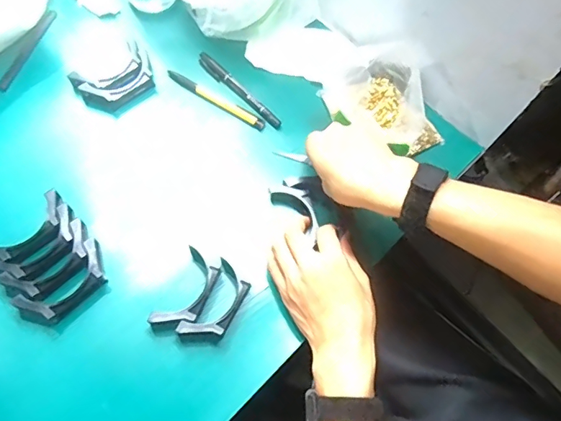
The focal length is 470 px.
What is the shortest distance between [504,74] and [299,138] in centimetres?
22.3

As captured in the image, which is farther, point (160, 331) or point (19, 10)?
point (19, 10)

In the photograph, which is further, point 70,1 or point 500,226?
point 70,1

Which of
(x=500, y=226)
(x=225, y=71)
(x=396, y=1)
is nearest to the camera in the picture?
(x=500, y=226)

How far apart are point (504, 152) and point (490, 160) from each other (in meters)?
0.059

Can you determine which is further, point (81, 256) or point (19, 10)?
point (19, 10)

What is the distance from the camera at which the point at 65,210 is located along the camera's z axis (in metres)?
0.479

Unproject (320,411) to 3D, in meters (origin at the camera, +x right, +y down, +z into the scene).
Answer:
(0.034, 0.169, 0.394)

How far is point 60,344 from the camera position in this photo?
445 millimetres

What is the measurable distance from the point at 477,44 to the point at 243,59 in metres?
0.267

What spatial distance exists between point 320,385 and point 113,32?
49.1cm

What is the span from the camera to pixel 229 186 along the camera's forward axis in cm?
54.5

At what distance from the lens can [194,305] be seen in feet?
1.465

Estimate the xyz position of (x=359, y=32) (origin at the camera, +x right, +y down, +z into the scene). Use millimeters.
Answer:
(99, -222, 586)

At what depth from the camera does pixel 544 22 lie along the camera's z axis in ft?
1.334

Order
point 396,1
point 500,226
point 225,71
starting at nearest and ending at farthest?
point 500,226
point 396,1
point 225,71

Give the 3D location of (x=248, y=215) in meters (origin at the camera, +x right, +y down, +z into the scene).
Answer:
(-0.037, 0.005, 0.533)

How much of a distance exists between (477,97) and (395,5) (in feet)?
0.449

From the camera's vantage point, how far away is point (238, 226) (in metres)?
0.529

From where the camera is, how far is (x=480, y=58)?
1.573 ft

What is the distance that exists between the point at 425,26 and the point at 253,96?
0.681 ft

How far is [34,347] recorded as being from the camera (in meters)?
0.444

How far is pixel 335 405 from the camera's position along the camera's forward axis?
1.284ft
